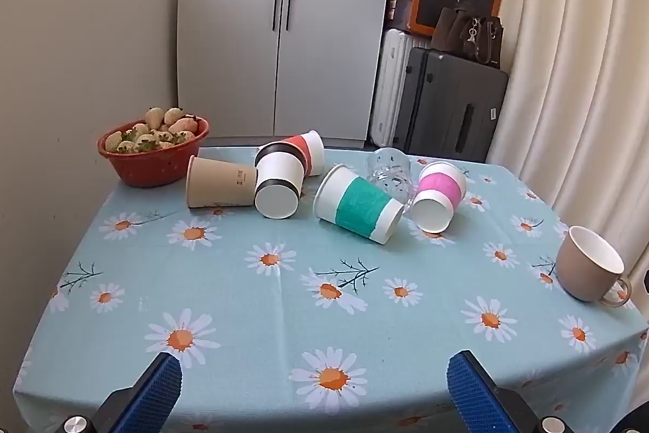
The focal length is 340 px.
Looking at the image, the brown cup located at (214,182) is positioned relative to the beige mug located at (590,265) in this vertical direction: up.
Compared with the brown cup located at (214,182), the beige mug located at (590,265) sits to the right in the photo.
In this photo, the way the teal-banded cup located at (349,202) must go, left or right, to reach the beige mug located at (590,265) is right.
